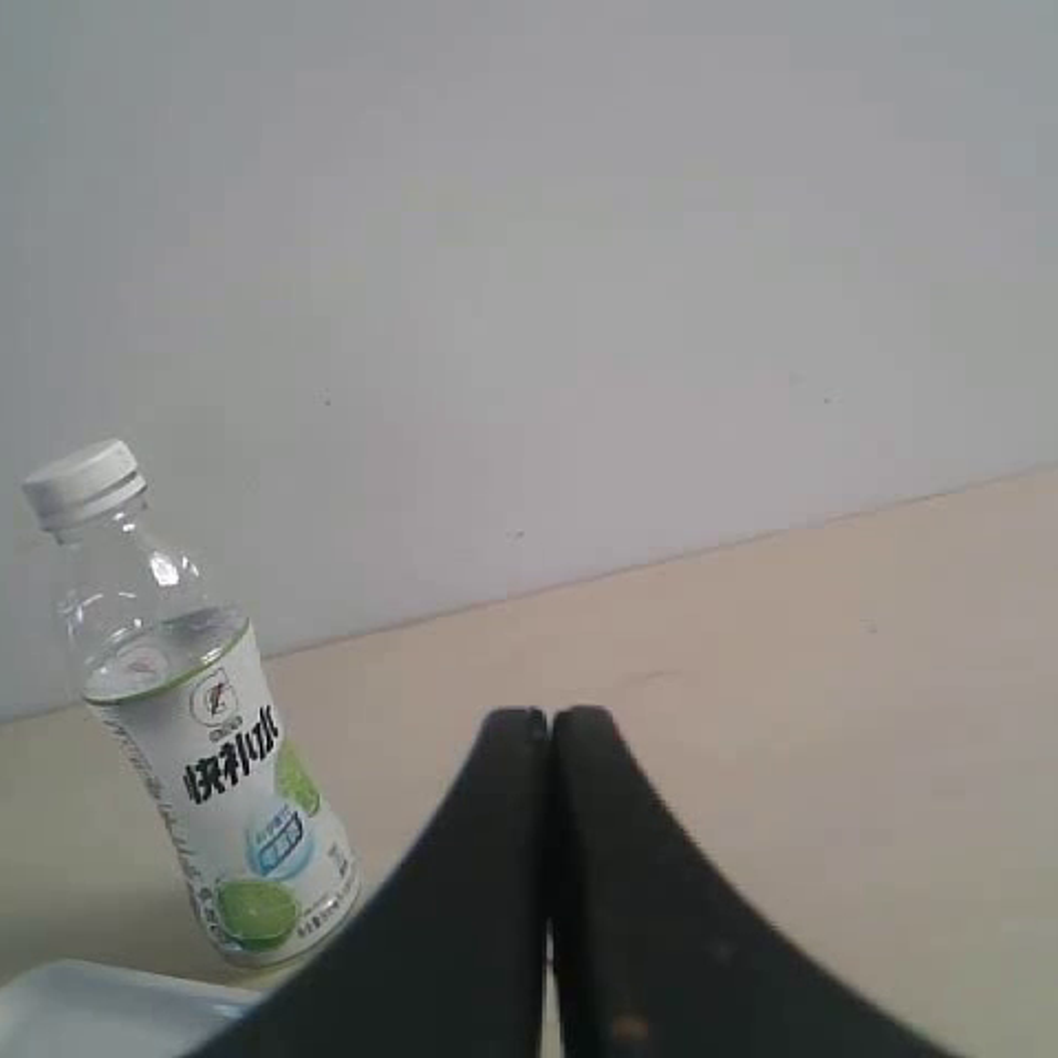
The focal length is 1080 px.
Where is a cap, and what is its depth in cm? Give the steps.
Position in the image: (80, 486)
Endpoints: (69, 454), (96, 514)
Size in pixels = sqrt((96 - 69)^2 + (514 - 454)^2) = 66 px
Physical size: about 2.7 cm
Depth = focal length * physical size / size in pixels = 1080 * 2.7 / 66 = 44.2 cm
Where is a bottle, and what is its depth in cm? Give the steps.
Position in the image: (162, 655)
Endpoints: (117, 739), (259, 663)
Size in pixels = sqrt((259 - 117)^2 + (739 - 663)^2) = 161 px
Physical size: about 6.3 cm
Depth = focal length * physical size / size in pixels = 1080 * 6.3 / 161 = 42.3 cm
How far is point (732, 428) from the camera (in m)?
0.700
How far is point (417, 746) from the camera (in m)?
0.604
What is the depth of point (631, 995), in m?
0.064
